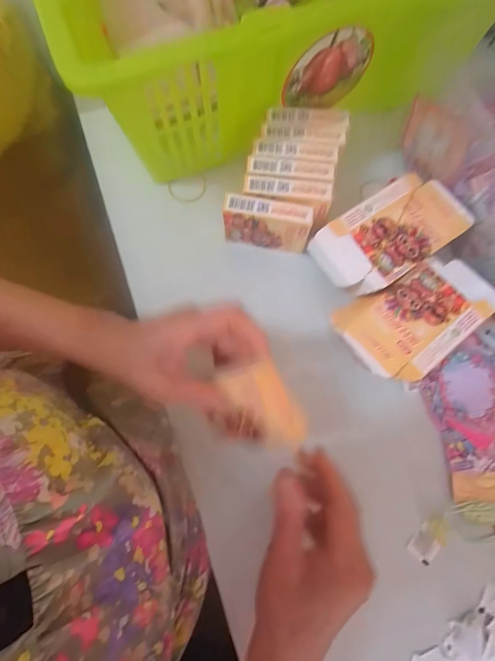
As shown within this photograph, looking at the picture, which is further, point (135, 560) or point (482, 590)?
point (482, 590)

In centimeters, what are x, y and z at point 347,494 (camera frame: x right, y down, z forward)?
(6.8, 11.1, 22.2)

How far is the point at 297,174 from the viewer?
1.081 feet

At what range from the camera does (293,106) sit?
350mm

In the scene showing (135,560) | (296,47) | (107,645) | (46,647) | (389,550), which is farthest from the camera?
(389,550)

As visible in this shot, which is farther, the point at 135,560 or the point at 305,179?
the point at 305,179

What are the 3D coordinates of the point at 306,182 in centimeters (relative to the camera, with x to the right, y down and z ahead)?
(6.0, -14.8, 32.7)

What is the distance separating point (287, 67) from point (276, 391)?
29.1 cm

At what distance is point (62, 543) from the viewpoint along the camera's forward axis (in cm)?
19.1

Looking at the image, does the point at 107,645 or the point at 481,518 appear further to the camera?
the point at 481,518

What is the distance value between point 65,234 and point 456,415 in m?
0.625

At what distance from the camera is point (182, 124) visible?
1.038 feet

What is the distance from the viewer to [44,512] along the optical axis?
18.0 centimetres

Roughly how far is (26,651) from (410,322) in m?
0.357

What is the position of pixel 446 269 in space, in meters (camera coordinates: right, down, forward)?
(0.208, -0.064, 0.341)

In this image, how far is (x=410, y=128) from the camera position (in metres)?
0.376

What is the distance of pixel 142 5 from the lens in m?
0.387

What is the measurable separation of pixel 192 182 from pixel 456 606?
1.681 ft

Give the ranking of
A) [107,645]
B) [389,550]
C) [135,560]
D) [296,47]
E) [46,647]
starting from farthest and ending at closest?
1. [389,550]
2. [296,47]
3. [135,560]
4. [107,645]
5. [46,647]

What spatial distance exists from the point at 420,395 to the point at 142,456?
279mm

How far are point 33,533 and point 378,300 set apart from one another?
0.330 meters

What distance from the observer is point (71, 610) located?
0.613ft

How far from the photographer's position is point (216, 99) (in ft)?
0.974
